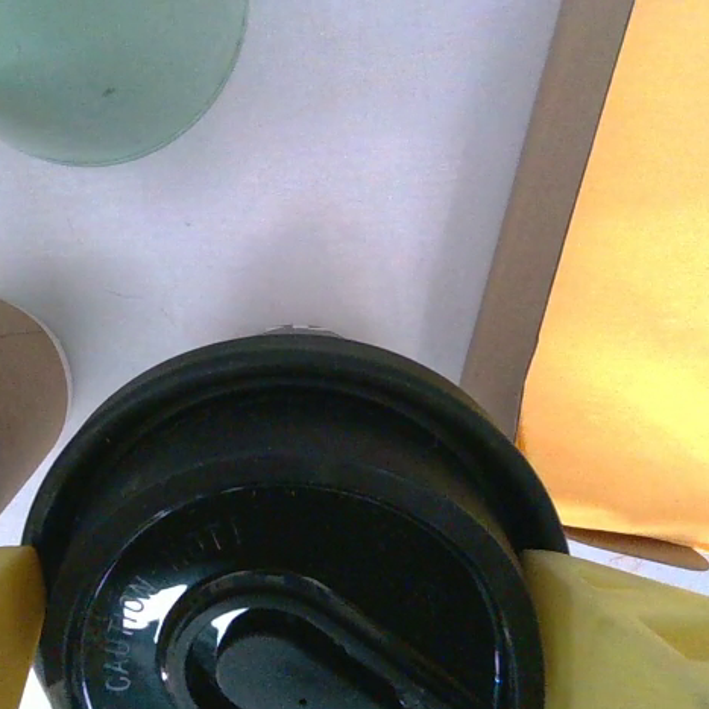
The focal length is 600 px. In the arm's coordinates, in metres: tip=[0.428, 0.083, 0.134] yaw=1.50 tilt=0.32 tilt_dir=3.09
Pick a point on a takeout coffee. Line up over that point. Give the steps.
Takeout coffee: at (287, 501)
Going straight down, the gripper lands at: (277, 577)
Offset right in the image: about 0.001 m
Offset up in the image: about 0.016 m
Image right, in the arm's axes = (cos(yaw), sin(yaw)) = (cos(1.50), sin(1.50)) = (0.071, 0.997)
Image up, in the arm's axes = (-sin(yaw), cos(yaw)) = (-0.997, 0.071)
Move = offset right * image right + offset up * image up = 0.001 * (0.071, 0.997) + 0.016 * (-0.997, 0.071) = (-0.016, 0.002) m
New position = tip + move = (0.428, 0.083) + (-0.016, 0.002) = (0.412, 0.085) m
Distance to move = sqrt((-0.016)^2 + 0.002^2) = 0.016 m
Lined up before moving (within 0.02 m)? 0.016 < 0.02, so yes
